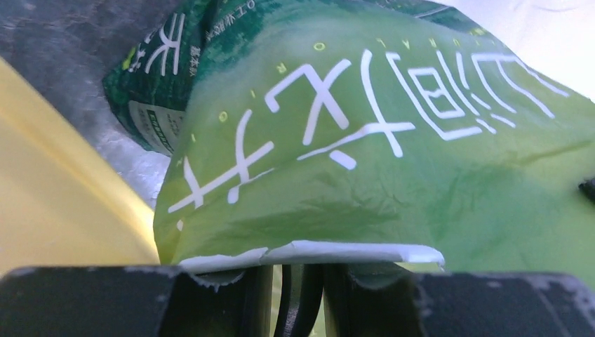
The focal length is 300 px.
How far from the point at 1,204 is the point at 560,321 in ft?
0.74

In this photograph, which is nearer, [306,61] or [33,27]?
[306,61]

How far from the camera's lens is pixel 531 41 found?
0.50 metres

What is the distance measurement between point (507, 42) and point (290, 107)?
58.8 cm

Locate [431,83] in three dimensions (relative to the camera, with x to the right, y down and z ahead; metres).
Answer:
(0.049, -0.032, 0.114)

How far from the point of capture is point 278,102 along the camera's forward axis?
9.2 cm

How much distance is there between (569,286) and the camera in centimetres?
3.3

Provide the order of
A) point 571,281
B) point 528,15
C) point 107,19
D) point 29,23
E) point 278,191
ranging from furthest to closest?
point 528,15
point 107,19
point 29,23
point 278,191
point 571,281

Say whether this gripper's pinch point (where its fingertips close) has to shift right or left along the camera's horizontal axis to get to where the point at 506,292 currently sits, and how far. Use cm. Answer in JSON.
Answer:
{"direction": "right", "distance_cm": 2.4}

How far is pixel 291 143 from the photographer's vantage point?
0.09 metres

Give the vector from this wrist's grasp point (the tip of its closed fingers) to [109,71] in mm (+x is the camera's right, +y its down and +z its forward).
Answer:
(-121, -81, 42)

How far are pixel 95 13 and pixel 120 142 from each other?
0.267 ft

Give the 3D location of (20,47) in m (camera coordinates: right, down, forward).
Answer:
(-0.144, -0.062, 0.154)

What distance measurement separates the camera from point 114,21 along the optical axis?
184 mm

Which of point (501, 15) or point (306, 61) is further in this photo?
point (501, 15)

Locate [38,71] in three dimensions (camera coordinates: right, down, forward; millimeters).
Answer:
(-143, -53, 162)

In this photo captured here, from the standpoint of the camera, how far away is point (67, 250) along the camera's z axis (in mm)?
196

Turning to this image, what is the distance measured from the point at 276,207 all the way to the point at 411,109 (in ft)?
0.19

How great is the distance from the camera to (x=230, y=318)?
0.175 feet

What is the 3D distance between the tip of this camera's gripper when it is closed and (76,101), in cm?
15.1

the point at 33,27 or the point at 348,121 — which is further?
the point at 33,27

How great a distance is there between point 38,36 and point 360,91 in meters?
0.17

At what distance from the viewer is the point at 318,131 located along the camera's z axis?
0.290 ft

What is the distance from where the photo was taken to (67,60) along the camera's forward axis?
17.1cm

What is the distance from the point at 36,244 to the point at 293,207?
0.19 meters

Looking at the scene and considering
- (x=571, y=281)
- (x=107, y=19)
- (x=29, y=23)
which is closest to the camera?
(x=571, y=281)

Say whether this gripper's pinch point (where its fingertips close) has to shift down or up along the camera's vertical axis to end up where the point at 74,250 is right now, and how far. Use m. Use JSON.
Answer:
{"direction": "down", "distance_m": 0.036}
